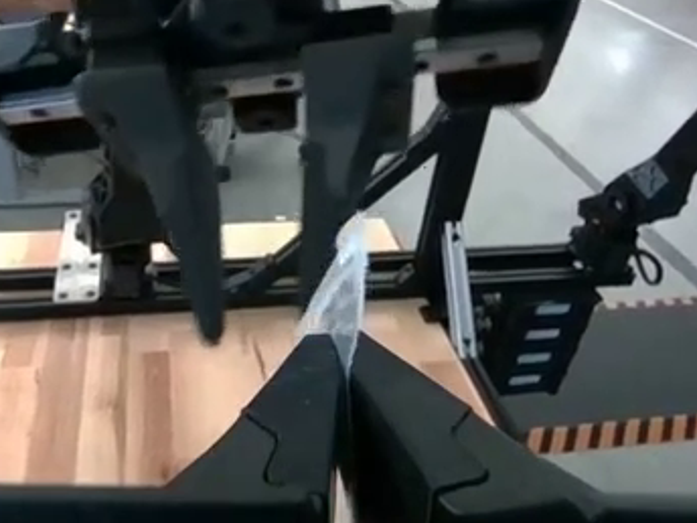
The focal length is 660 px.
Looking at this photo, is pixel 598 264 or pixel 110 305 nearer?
pixel 110 305

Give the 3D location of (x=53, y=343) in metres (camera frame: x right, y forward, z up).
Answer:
(-0.322, 0.685, -0.090)

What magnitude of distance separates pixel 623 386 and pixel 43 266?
1605 millimetres

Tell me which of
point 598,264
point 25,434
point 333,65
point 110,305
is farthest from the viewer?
point 598,264

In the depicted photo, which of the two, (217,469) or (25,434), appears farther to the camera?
(25,434)

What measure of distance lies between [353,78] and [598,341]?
1.999 metres

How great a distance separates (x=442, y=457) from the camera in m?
0.065

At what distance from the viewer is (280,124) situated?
0.217m

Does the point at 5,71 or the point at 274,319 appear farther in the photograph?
the point at 274,319

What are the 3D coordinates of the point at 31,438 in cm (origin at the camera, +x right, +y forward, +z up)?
(-29.8, 58.7, -16.7)

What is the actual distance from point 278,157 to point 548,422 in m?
1.597

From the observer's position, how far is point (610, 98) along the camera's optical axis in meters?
3.663

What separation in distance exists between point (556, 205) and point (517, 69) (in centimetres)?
259.9

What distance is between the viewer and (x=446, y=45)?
7.47 inches

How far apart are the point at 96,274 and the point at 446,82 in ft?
2.119

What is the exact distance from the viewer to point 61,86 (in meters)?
0.195

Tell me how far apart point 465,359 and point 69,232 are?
513 mm

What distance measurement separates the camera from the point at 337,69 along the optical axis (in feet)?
0.589

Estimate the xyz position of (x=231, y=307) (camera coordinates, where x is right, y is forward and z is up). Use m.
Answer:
(-0.140, 0.775, -0.054)

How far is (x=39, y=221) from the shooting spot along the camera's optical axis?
212.7 centimetres

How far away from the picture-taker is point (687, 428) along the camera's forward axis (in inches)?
70.76

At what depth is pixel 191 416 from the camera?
639 millimetres

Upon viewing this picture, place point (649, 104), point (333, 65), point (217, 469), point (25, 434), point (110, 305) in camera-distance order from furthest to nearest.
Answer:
point (649, 104) → point (110, 305) → point (25, 434) → point (333, 65) → point (217, 469)
